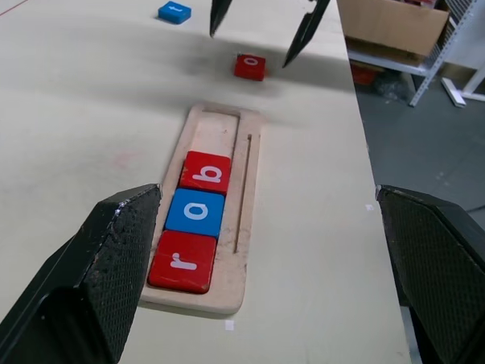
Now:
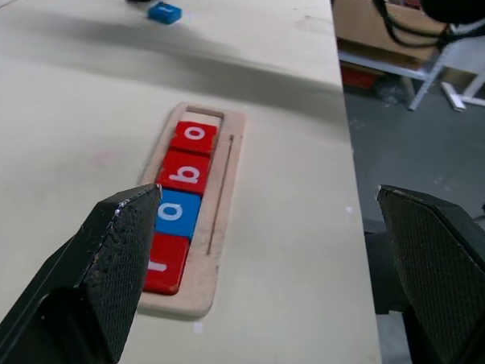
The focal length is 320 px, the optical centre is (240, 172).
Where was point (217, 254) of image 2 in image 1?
[244, 252]
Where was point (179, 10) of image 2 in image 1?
[189, 9]
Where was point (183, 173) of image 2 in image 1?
[206, 173]
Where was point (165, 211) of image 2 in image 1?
[190, 211]
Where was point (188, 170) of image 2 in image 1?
[210, 170]
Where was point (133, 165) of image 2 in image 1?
[154, 165]
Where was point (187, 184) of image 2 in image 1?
[210, 184]
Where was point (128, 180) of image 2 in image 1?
[151, 181]
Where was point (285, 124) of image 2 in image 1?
[300, 123]
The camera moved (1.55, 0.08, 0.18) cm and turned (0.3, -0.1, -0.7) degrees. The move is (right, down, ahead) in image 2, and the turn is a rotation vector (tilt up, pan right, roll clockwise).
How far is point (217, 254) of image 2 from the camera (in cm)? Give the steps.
Match in image 1: (244, 252)
Lens distortion: small
Corrected for the turn = (244, 252) rotated by (-0.3, 0.1, 0.7) degrees = (244, 254)
Disparity in x = 244 - 217 = 27 px
Pixels from centre = 244 - 240 = 4 px
Depth = (focal length * move right - pixels from centre * move ahead) / disparity = (320 * 1.55 - 4 * 0.18) / 27 = (496 - 0.72) / 27 = 495.28 / 27 = 18.3 cm
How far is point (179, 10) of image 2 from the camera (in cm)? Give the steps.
Match in image 1: (189, 9)
Lens distortion: small
Corrected for the turn = (189, 9) rotated by (-0.3, 0.1, 0.7) degrees = (192, 11)
Disparity in x = 192 - 179 = 13 px
Pixels from centre = 192 - 240 = -48 px
Depth = (focal length * move right - pixels from centre * move ahead) / disparity = (320 * 1.55 - (-48) * 0.18) / 13 = (496 - (-8.64)) / 13 = 504.64 / 13 = 38.8 cm
